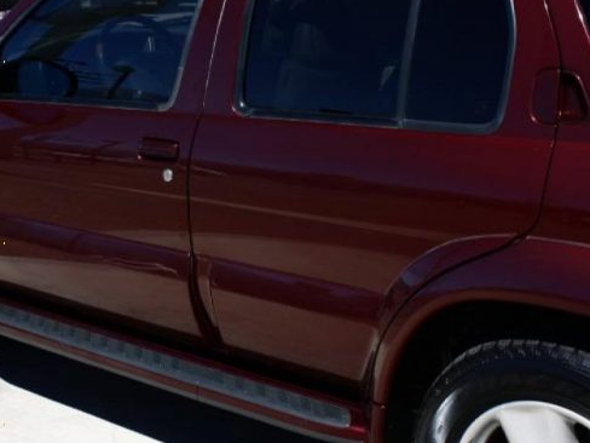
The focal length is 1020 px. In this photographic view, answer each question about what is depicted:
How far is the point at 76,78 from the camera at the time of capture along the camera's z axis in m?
3.62

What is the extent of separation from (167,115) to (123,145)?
0.61ft

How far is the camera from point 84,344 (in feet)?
11.8

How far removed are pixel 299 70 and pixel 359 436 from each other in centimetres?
110

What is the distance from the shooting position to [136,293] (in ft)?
11.4

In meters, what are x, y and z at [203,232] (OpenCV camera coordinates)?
(-0.29, 0.04, 3.19)

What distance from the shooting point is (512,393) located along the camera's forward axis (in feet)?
8.69

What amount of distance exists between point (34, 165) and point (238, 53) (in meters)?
0.93

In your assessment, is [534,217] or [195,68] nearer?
[534,217]

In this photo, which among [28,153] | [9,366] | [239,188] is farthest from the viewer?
[9,366]

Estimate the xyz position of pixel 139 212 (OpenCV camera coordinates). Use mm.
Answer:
(-511, -29, 3326)

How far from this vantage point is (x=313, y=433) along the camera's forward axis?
300 cm

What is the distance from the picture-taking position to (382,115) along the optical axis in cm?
287

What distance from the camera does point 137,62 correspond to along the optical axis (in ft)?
11.4

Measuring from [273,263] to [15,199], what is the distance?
3.92ft

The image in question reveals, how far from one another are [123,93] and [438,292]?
137 cm

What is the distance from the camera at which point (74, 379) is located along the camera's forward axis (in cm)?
443

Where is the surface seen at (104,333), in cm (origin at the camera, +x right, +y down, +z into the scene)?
(-68, 40, 362)

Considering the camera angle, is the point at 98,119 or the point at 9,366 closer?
the point at 98,119

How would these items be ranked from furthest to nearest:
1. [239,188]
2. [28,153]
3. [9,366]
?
[9,366] → [28,153] → [239,188]

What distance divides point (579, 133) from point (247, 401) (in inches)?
51.1

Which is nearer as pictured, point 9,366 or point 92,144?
point 92,144

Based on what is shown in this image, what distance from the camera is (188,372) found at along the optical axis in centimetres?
333
